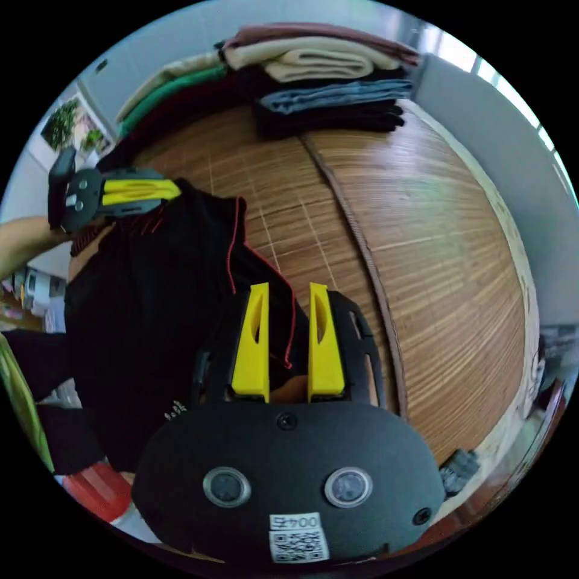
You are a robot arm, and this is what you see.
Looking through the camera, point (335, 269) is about 17.2 centimeters away.
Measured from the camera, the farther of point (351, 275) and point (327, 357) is point (351, 275).
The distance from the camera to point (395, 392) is 14.0 centimeters.
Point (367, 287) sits 16.1 centimeters from the camera.
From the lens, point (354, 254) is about 17.7 centimeters away.
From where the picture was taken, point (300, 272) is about 16.9 centimeters away.
